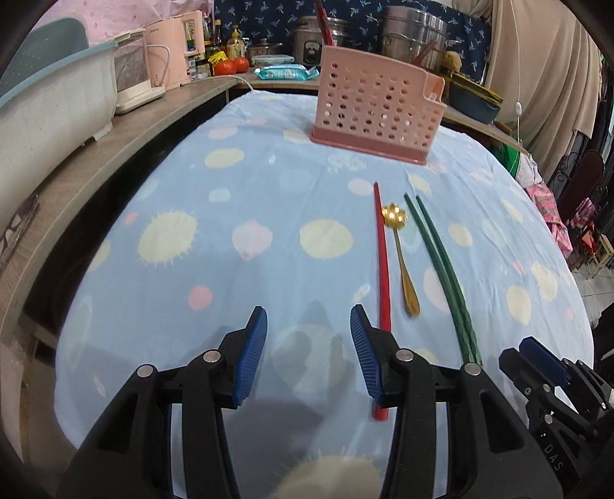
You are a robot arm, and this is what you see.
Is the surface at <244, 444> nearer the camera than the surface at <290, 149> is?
Yes
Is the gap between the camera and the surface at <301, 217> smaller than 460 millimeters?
Yes
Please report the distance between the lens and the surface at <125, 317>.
Around 139 millimeters
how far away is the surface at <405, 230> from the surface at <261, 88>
Around 632 millimeters
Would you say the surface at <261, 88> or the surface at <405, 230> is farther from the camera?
The surface at <261, 88>
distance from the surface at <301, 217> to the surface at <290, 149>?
Around 130 millimeters
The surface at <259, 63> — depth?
Around 646 millimeters
